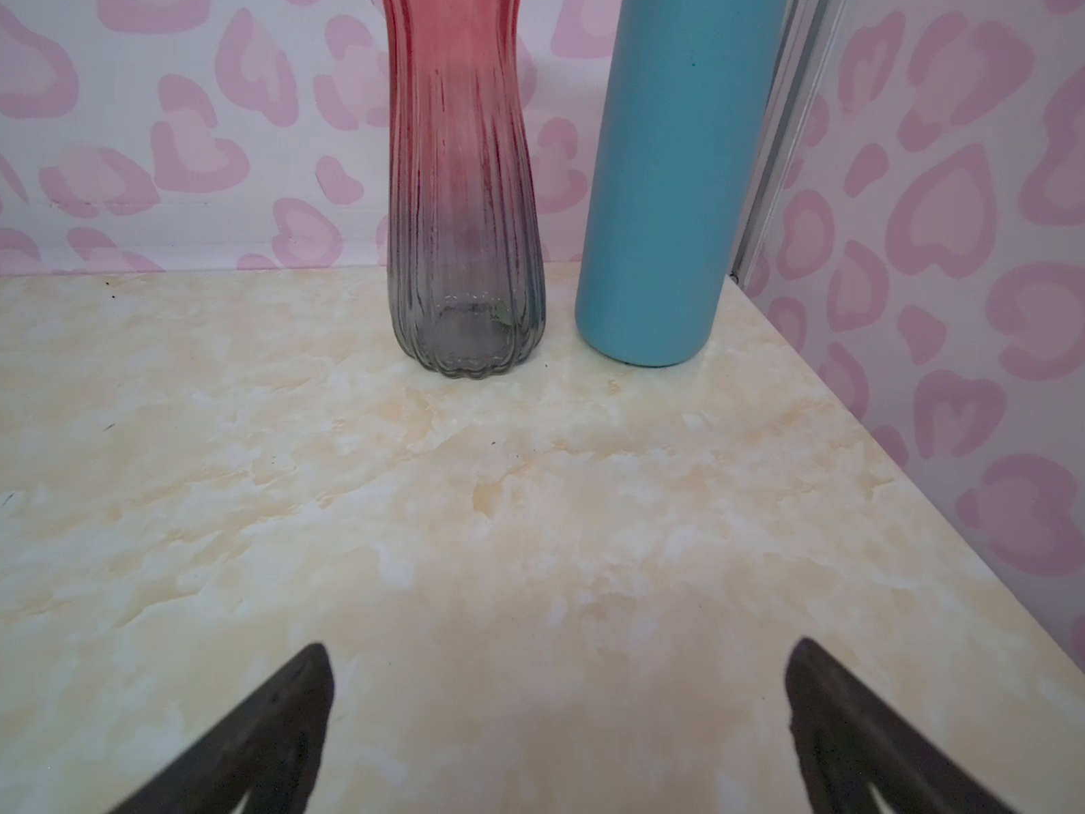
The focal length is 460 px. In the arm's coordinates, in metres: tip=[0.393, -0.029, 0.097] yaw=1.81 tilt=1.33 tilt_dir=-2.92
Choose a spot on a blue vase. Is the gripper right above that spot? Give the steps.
Blue vase: pixel (672, 173)
Where the gripper would land: (540, 787)
Error right in the picture ≈ 0.063 m
Error up in the picture ≈ 0.218 m
Picture right, in the arm's axes = (cos(yaw), sin(yaw)) = (cos(1.81), sin(1.81)) = (-0.237, 0.972)
Picture up, in the arm's axes = (-sin(yaw), cos(yaw)) = (-0.972, -0.237)
Move = error right · picture right + error up · picture up = 0.063 · (-0.237, 0.972) + 0.218 · (-0.972, -0.237) = (-0.227, 0.010) m
Goal = tip + move = (0.393, -0.029) + (-0.227, 0.010) = (0.166, -0.019) m
Length of the move = √((-0.227)² + 0.010²) = 0.227 m
Lined up (within 0.02 m)? 0.227 ≥ 0.02, so no
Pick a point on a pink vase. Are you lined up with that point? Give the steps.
Pink vase: pixel (466, 207)
Where the gripper would land: (540, 787)
Error right in the picture ≈ -0.043 m
Error up in the picture ≈ 0.206 m
Picture right, in the arm's axes = (cos(yaw), sin(yaw)) = (cos(1.81), sin(1.81)) = (-0.237, 0.972)
Picture up, in the arm's axes = (-sin(yaw), cos(yaw)) = (-0.972, -0.237)
Move = error right · picture right + error up · picture up = -0.043 · (-0.237, 0.972) + 0.206 · (-0.972, -0.237) = (-0.190, -0.091) m
Goal = tip + move = (0.393, -0.029) + (-0.190, -0.091) = (0.203, -0.120) m
Length of the move = √((-0.190)² + (-0.091)²) = 0.211 m
Lined up (within 0.02 m)? 0.211 ≥ 0.02, so no
